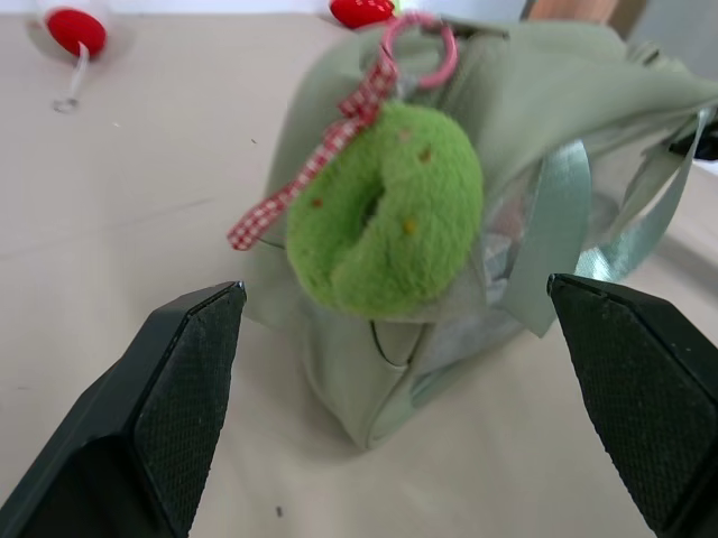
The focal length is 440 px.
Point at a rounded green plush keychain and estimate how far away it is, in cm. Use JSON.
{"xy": [385, 198], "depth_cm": 11.1}
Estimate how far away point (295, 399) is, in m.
0.204
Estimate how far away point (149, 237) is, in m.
0.264
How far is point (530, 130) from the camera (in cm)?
12.1
